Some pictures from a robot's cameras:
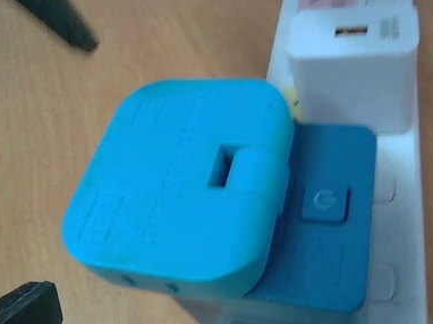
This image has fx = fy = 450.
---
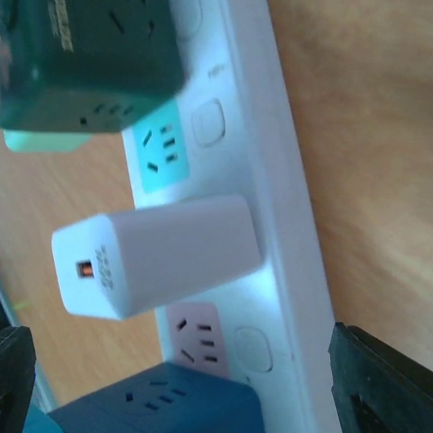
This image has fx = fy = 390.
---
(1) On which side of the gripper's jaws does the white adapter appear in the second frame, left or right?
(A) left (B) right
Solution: (A)
